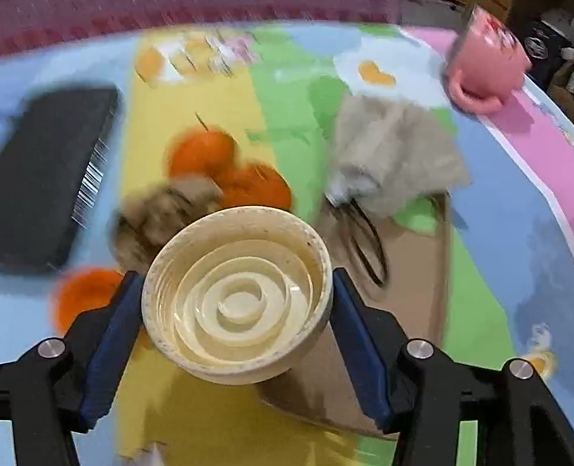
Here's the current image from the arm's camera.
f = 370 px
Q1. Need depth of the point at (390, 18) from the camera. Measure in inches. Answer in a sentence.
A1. Looking through the camera, the point at (390, 18) is about 35.2 inches away.

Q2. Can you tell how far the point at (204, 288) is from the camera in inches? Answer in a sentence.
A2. The estimated depth of the point at (204, 288) from the camera is 4.4 inches.

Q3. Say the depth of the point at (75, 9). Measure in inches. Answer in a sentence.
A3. The estimated depth of the point at (75, 9) from the camera is 28.5 inches.

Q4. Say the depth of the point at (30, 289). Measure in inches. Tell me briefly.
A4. The point at (30, 289) sits 6.0 inches from the camera.

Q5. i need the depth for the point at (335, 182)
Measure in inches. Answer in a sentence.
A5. In this image, the depth of the point at (335, 182) is roughly 7.2 inches.

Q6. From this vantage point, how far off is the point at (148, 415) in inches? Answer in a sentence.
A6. Measured from the camera, the point at (148, 415) is 5.1 inches away.

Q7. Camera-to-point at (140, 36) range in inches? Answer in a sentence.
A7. In camera coordinates, the point at (140, 36) has a depth of 11.4 inches.

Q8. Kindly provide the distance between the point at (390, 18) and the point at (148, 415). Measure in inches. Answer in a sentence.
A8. In the real scene, the point at (390, 18) and the point at (148, 415) are separated by 42.5 inches, point to point.

